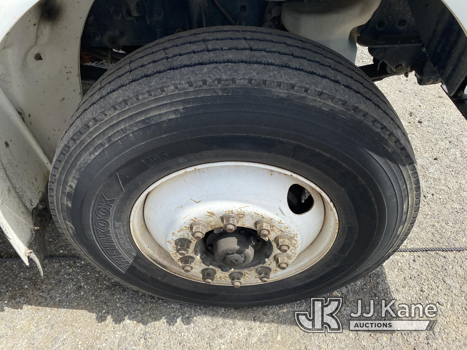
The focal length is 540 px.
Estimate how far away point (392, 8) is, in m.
1.837
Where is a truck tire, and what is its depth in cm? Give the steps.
Pixel: (236, 130)
Edges: (54, 158), (413, 161)
Size in pixels = sqrt((413 - 54)^2 + (161 - 158)^2) = 359 px
Actual size ≈ 100.0 cm
Distance = focal length * actual size / size in pixels = 540 * 100.0 / 359 = 150.4 cm
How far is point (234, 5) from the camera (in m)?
1.827
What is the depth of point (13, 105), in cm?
177.7
